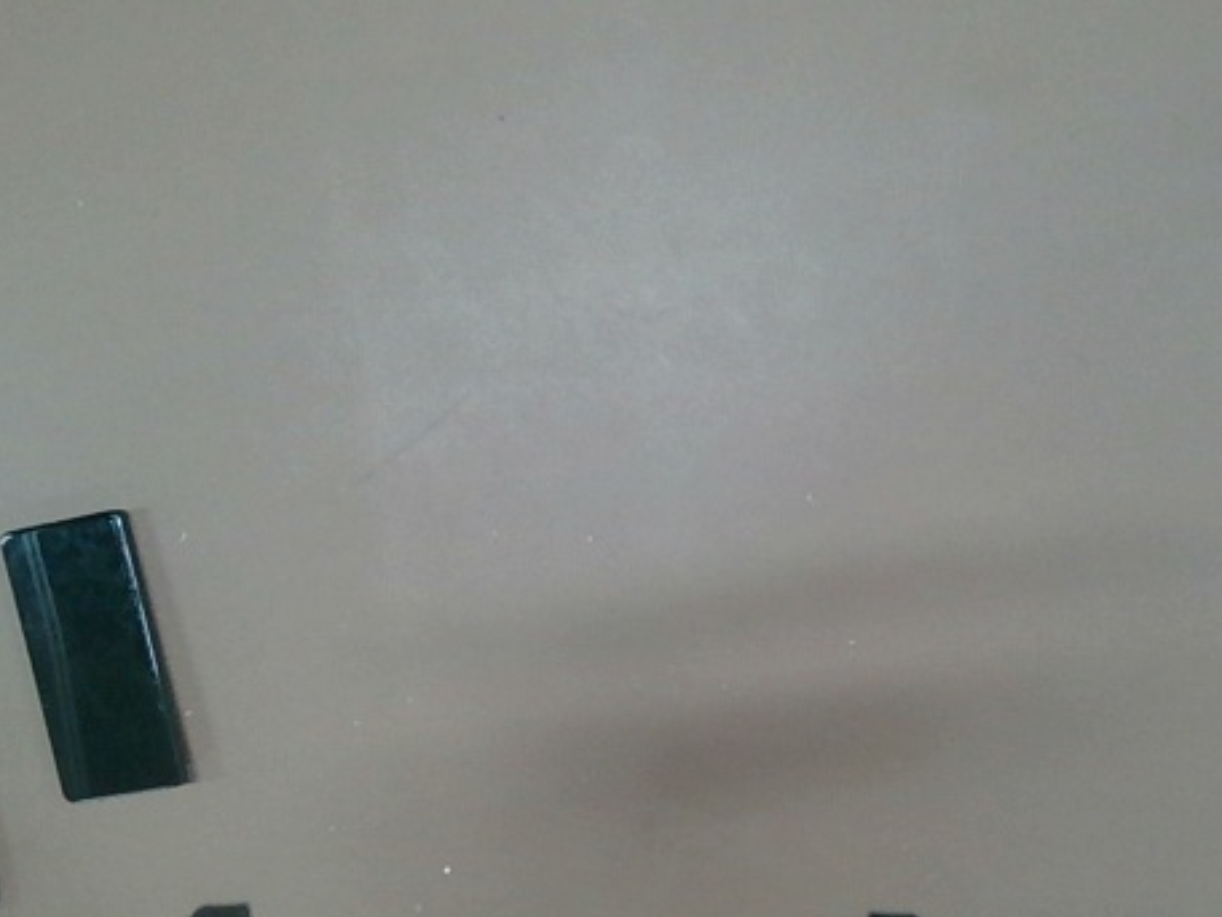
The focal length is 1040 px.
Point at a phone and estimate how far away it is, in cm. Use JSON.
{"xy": [97, 652], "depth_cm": 57.7}
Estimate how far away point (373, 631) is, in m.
0.570
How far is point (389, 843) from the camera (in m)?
0.585
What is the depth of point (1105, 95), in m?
0.509
